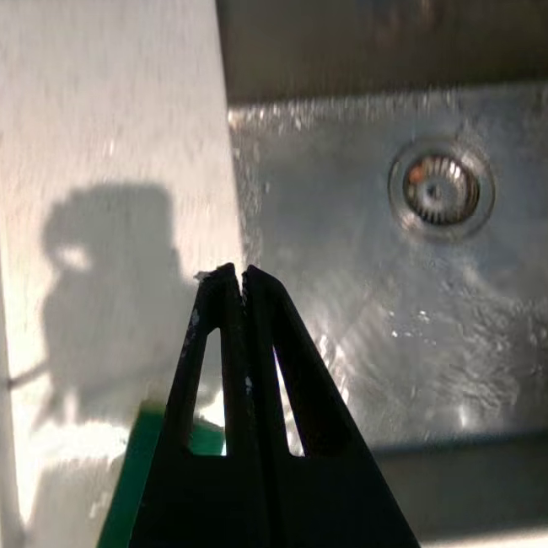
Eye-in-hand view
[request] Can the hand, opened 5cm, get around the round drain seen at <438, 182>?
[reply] no
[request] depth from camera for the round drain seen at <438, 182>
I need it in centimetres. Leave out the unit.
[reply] 61.6
